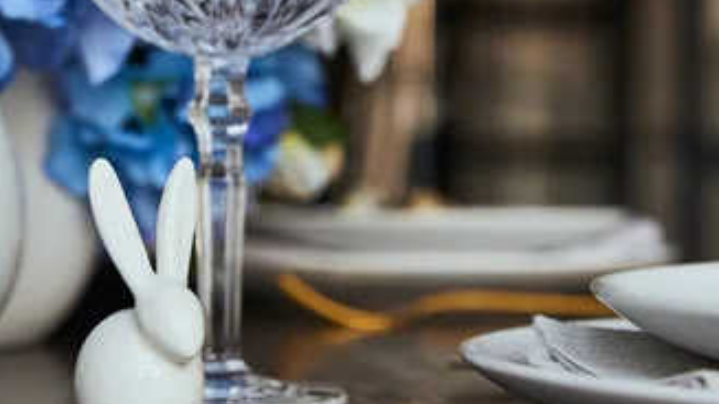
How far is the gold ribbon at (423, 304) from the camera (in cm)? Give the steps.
Edges: (284, 295), (608, 316)
Actual size: about 16.8 cm
Apparent size = sqrt((608 - 284)^2 + (316 - 295)^2) = 325 px
Focal length: about 1980 px
Distance = focal length * actual size / apparent size = 1980 * 16.8 / 325 = 102.4 cm
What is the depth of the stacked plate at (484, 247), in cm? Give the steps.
Edges: (245, 247), (672, 250)
Actual size: about 24.5 cm
Apparent size = sqrt((672 - 245)^2 + (250 - 247)^2) = 427 px
Distance = focal length * actual size / apparent size = 1980 * 24.5 / 427 = 113.6 cm
